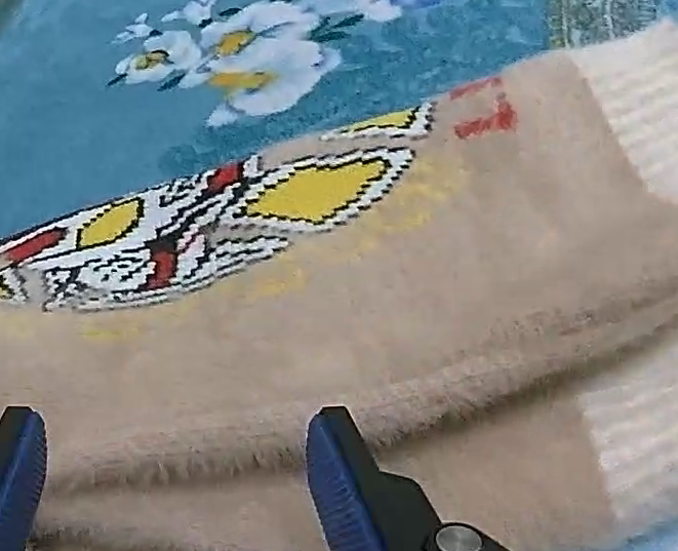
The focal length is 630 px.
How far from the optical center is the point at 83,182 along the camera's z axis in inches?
13.32

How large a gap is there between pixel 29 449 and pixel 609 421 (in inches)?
5.75

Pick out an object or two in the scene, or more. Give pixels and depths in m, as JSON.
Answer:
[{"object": "fuzzy beige sweater", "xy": [278, 335], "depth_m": 0.191}]

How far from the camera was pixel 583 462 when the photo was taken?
6.28 inches

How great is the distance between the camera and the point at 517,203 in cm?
19.6

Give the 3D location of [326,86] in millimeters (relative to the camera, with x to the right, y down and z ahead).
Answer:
(-4, -94, 306)

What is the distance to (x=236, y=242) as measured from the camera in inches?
8.65

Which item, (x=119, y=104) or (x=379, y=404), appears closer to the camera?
(x=379, y=404)

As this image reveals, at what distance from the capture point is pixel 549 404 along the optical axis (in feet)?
0.548

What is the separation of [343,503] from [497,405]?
8.2 cm

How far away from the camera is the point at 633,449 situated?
157 mm

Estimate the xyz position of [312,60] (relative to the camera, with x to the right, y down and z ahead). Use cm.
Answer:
(-1.1, -11.4, 32.1)

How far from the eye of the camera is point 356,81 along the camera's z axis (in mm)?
301

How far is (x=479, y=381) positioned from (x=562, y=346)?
0.083 feet

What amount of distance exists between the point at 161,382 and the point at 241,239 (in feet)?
0.196

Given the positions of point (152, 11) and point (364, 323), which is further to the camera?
point (152, 11)

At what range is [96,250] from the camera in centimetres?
23.8

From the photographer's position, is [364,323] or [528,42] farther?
[528,42]
